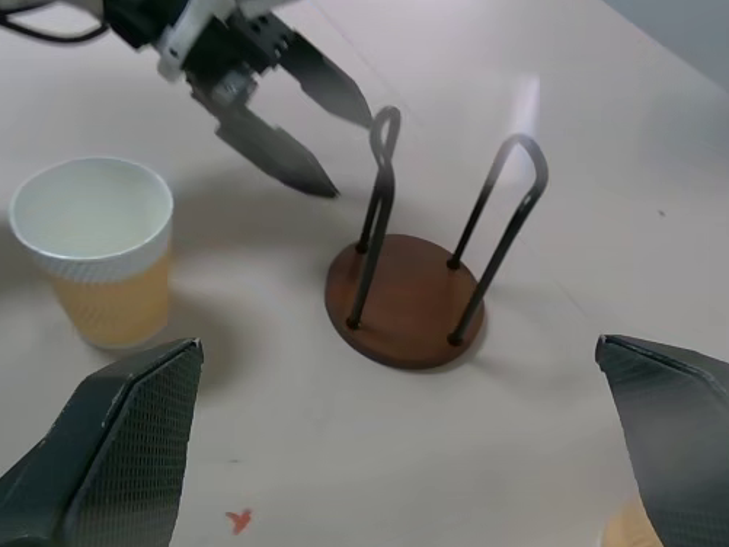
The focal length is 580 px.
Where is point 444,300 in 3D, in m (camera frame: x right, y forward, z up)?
(0.051, 0.369, -0.017)

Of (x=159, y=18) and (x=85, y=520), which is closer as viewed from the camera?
(x=85, y=520)

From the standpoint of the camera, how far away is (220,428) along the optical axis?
29.1 cm

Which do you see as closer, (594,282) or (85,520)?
(85,520)

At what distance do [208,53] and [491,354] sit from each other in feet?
0.771

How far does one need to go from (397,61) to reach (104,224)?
0.383 m

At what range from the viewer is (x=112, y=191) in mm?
275

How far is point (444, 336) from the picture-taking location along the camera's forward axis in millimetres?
349

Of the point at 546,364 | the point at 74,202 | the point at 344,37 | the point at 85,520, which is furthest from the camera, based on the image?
the point at 344,37

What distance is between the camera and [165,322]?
1.055 feet

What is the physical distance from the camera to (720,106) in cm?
64.4

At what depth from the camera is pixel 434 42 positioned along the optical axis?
61.2cm

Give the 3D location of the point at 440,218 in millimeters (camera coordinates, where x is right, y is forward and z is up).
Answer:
(55, 423, 39)

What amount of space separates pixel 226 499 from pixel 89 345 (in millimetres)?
117

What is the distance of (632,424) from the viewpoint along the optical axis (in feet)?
0.302

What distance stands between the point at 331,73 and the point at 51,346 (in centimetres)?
22.3

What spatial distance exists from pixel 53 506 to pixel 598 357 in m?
0.089

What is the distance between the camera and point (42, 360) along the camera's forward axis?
0.300m

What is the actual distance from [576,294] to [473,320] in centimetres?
8.7

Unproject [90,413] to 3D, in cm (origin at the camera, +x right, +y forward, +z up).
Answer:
(-3.3, 6.8, -1.7)

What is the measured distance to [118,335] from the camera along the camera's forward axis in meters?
0.300

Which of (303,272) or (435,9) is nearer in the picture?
(303,272)

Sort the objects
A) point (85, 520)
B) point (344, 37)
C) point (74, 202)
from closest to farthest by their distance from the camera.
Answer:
point (85, 520) < point (74, 202) < point (344, 37)
